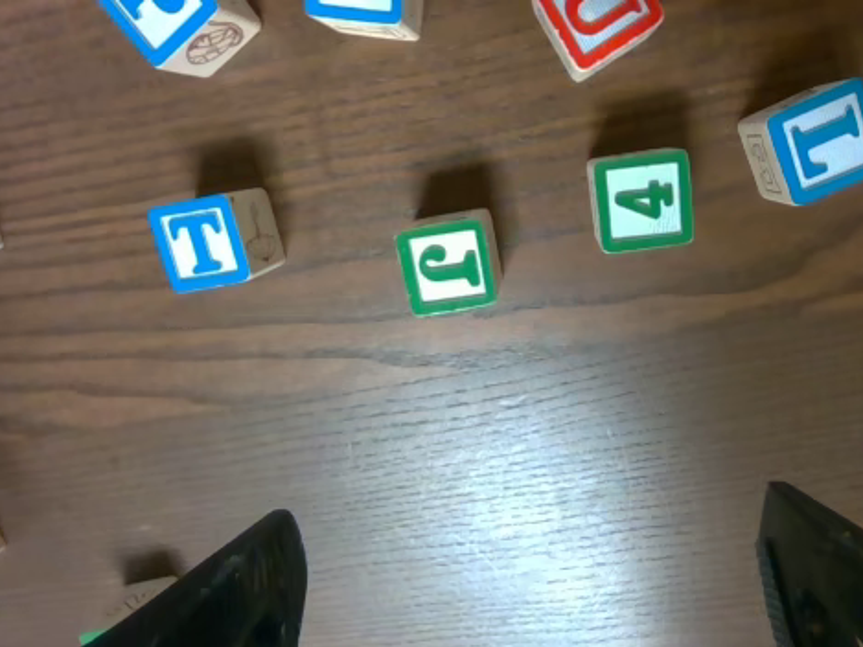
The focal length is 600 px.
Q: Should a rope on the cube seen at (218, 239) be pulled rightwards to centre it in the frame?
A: Yes.
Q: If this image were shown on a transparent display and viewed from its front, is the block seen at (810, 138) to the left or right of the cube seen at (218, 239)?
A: Right.
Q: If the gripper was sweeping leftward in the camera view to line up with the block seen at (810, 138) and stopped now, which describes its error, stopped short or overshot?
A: Overshot.
